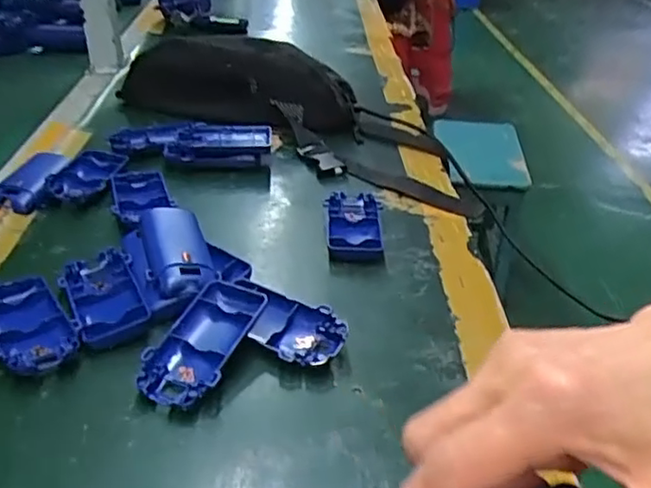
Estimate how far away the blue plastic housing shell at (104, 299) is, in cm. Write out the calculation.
Edge pixels: (79, 260), (114, 347)
Actual size ≈ 6.3 cm
Size in the image = √((114 − 79)² + (347 − 260)²) = 94 px
Focal length ≈ 640 px
Distance from the camera = focal length × actual size / size in the image = 640 × 6.3 / 94 = 42.9 cm
